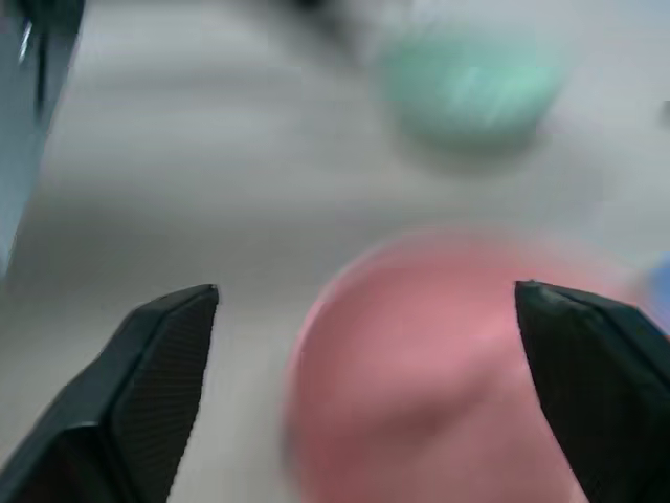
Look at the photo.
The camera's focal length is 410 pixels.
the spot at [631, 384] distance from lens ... 6.1 centimetres.
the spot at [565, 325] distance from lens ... 7.7 centimetres.
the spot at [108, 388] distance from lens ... 5.9 centimetres.
